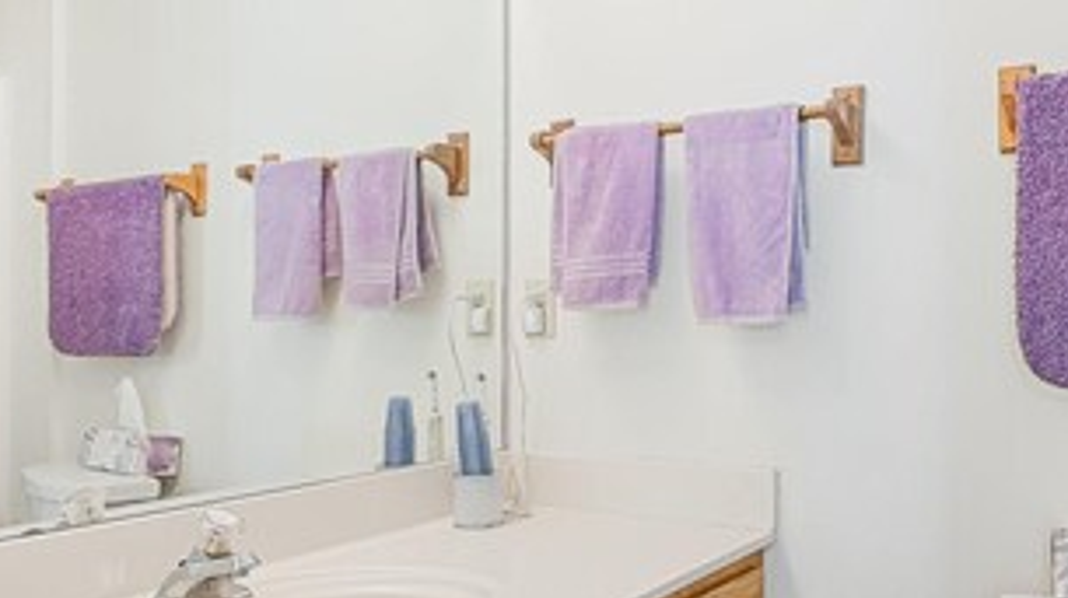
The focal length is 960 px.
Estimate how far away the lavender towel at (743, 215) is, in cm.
161.3
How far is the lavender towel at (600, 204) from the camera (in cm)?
174.2
